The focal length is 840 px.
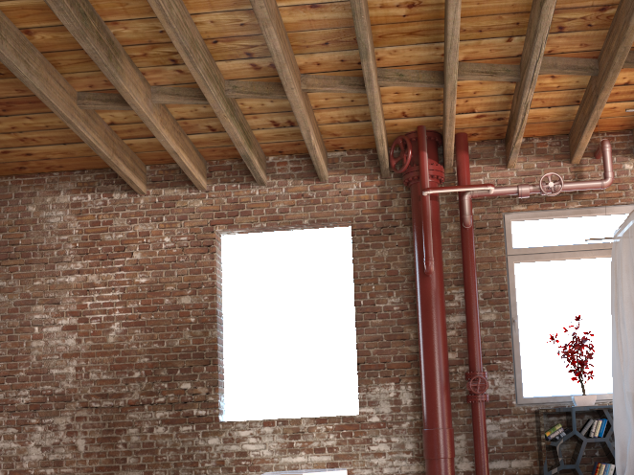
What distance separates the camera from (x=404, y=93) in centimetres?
697

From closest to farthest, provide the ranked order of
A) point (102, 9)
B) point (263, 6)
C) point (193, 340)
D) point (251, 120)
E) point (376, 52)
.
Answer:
point (263, 6) < point (102, 9) < point (376, 52) < point (251, 120) < point (193, 340)

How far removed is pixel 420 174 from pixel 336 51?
5.37ft

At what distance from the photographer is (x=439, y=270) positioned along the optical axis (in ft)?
24.5

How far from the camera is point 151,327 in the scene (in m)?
8.00

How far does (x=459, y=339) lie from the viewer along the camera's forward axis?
7.58 m

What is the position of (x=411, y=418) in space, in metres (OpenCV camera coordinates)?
(0.85, 1.63, 7.47)

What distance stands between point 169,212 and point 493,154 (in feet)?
10.3

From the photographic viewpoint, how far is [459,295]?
767cm

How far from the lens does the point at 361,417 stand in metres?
7.54

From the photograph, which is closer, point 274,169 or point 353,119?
point 353,119

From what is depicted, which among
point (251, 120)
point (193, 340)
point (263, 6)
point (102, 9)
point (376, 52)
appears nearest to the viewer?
point (263, 6)

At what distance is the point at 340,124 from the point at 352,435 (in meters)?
2.77

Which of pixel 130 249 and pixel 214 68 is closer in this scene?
pixel 214 68

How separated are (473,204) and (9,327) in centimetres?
455

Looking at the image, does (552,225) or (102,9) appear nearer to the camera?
(102,9)

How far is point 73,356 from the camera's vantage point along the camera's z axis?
8043 millimetres

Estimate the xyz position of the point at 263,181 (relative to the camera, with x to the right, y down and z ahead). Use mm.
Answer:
(-497, -518, 8046)

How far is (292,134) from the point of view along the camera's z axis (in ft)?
25.3

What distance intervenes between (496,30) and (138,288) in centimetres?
409

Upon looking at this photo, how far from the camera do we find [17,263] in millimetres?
8327

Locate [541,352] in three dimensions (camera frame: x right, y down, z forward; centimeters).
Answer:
(205, 105, 754)

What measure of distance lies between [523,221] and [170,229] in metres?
3.34
